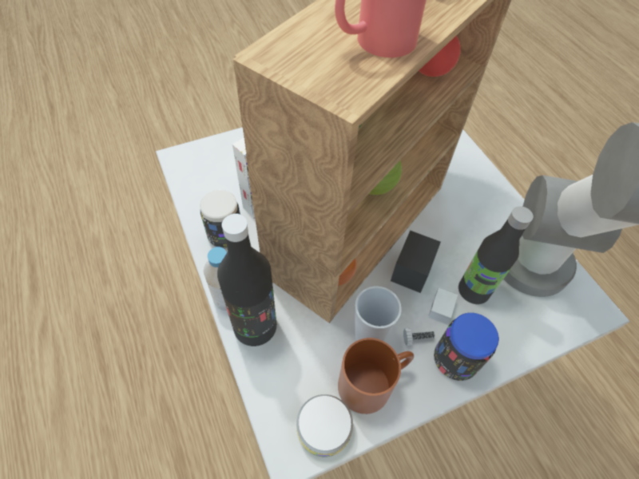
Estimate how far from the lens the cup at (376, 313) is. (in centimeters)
The camera is separated from the cup at (376, 313) by 79.8 cm.
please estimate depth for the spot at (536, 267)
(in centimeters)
From where the picture was taken, the spot at (536, 267) is about 84.7 cm away.
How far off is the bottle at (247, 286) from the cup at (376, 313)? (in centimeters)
Measured point to point, the cup at (376, 313) and the bottle at (247, 286) are 25.9 cm apart.
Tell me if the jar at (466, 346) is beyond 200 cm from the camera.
no
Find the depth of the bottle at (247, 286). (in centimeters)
Measured from the camera, the bottle at (247, 286) is 63.8 cm away.
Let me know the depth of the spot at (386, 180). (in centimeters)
From the lens, the spot at (386, 180) is about 73.5 cm away.
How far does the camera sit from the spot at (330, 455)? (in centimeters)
The camera sees the spot at (330, 455) at a depth of 69.6 cm.
